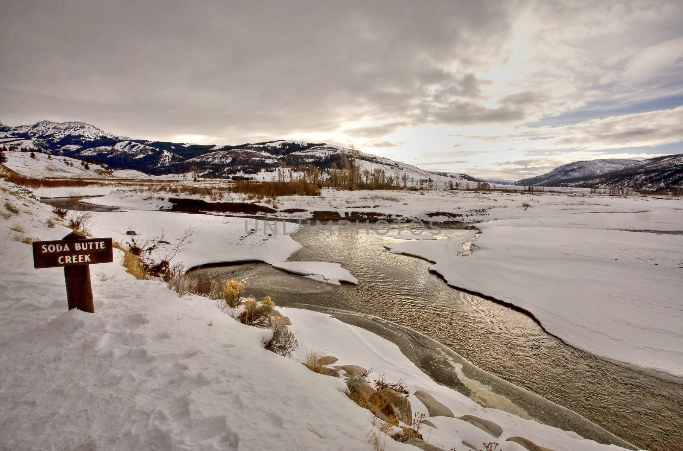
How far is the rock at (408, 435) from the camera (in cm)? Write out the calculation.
Edge pixels: (392, 438), (420, 433)
Actual size ≈ 31.6 cm
Size in the image = sqrt((420 - 392)^2 + (438 - 433)^2) = 28 px
Focal length ≈ 270 px
Distance = focal length * actual size / size in the image = 270 * 31.6 / 28 = 304.7 cm
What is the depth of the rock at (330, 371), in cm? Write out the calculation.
Edge pixels: (319, 372), (339, 376)
Actual size ≈ 32.2 cm
Size in the image = sqrt((339 - 319)^2 + (376 - 372)^2) = 20 px
Distance = focal length * actual size / size in the image = 270 * 32.2 / 20 = 434.7 cm
